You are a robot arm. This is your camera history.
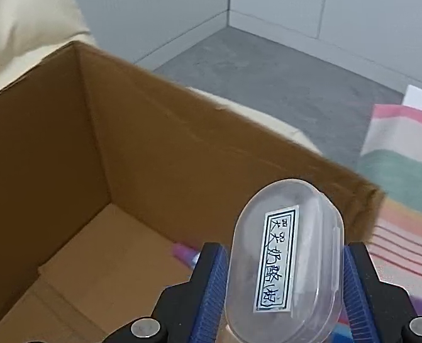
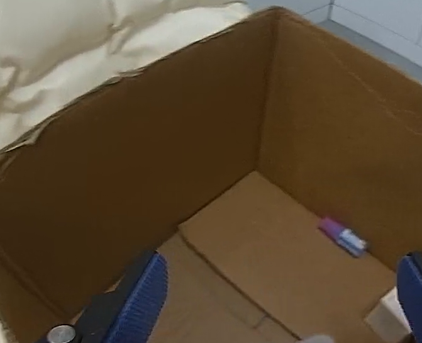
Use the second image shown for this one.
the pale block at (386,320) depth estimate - 31.6 cm.
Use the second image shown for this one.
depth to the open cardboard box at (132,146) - 28.8 cm.
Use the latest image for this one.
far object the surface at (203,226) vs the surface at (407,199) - The surface at (203,226).
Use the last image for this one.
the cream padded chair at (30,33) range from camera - 37.3 cm.
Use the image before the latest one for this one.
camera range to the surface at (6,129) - 28.4 cm.
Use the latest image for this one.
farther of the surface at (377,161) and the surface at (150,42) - The surface at (150,42).
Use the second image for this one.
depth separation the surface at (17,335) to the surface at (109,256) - 20.0 cm.
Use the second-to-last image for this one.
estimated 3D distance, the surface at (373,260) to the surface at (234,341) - 16.1 cm.
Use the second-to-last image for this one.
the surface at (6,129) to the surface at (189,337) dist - 27.1 cm.
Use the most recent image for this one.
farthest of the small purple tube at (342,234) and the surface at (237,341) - The small purple tube at (342,234).
